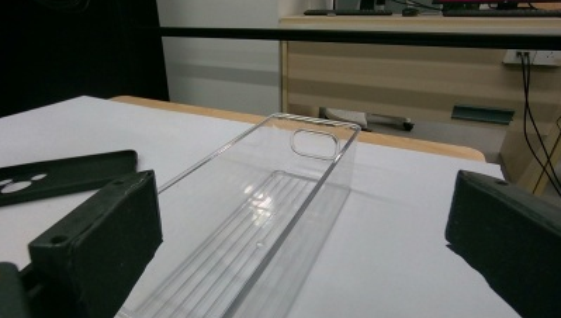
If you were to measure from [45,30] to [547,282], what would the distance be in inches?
66.94

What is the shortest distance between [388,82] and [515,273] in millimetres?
1433

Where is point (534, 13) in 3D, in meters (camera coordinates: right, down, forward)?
(0.986, -0.564, 1.203)

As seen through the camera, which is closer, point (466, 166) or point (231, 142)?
point (231, 142)

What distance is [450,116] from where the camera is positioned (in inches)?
52.73

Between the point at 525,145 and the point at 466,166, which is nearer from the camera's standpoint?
the point at 466,166

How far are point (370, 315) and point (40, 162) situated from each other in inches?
16.60

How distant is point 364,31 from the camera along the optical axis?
1.057m

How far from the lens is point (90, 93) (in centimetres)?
146.8

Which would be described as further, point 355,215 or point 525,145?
point 525,145

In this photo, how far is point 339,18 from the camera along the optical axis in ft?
4.471

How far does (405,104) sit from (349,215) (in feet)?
4.108

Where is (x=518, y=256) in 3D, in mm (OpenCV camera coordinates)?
(56, 23, 72)

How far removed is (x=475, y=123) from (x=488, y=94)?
0.409 ft

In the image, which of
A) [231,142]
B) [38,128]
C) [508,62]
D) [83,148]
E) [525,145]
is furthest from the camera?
[525,145]

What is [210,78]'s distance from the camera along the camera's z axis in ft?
5.737

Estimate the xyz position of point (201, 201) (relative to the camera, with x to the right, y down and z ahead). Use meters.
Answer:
(-0.064, 0.035, 0.246)

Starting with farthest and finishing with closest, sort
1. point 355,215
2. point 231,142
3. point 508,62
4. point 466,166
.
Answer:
point 508,62, point 466,166, point 355,215, point 231,142

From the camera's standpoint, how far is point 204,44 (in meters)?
1.674

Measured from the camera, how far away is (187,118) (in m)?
0.548

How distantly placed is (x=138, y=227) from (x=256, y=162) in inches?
9.48

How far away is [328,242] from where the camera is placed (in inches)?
10.35

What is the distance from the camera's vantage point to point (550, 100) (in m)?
1.154
